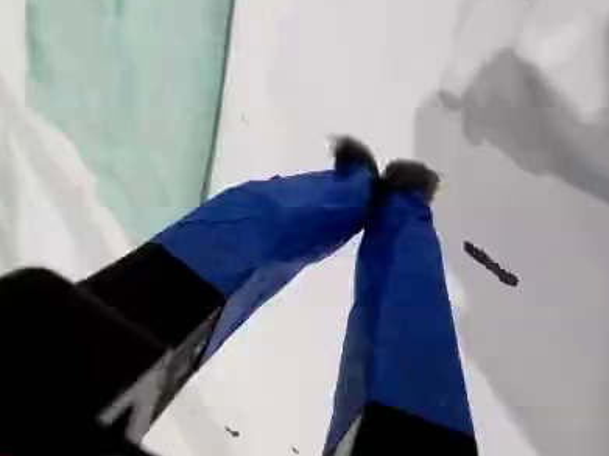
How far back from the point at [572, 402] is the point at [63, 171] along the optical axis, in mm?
206mm
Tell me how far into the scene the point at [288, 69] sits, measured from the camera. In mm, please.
222mm
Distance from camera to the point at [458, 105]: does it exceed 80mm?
Yes
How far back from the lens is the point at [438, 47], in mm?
173mm
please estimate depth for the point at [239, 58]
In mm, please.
241mm
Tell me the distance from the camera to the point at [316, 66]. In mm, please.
211mm
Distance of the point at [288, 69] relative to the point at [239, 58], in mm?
26mm
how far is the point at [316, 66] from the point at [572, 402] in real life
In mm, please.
110mm
